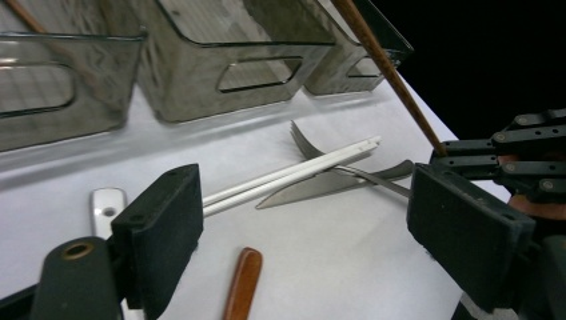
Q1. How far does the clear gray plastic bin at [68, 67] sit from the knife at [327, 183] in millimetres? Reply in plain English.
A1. It's about 205 mm.

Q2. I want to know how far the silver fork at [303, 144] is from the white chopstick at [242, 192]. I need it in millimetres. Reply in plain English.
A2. Approximately 84 mm.

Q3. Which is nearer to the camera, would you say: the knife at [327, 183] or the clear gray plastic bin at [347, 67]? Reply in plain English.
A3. The knife sits closer.

